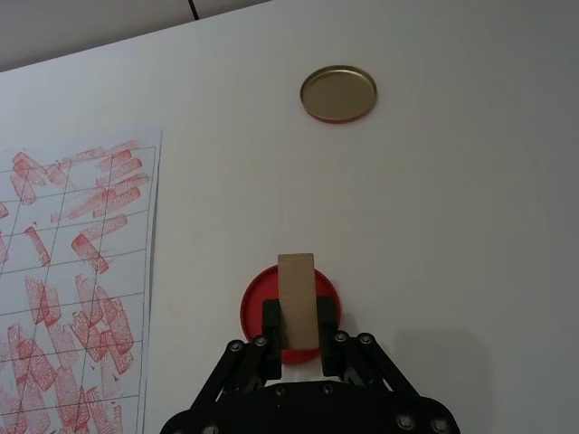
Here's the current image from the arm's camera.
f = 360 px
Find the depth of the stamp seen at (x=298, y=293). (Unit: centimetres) Around 16.9 centimetres
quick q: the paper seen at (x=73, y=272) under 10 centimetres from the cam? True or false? False
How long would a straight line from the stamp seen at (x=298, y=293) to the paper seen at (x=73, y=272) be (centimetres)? Around 19.0 centimetres
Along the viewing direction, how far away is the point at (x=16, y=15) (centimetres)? Around 36.3 centimetres
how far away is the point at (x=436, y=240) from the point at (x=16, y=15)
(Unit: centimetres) Around 45.6 centimetres
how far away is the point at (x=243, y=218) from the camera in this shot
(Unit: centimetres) Around 26.9 centimetres
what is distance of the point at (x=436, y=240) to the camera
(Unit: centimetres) Around 24.3 centimetres
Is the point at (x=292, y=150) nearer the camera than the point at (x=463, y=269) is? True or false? False
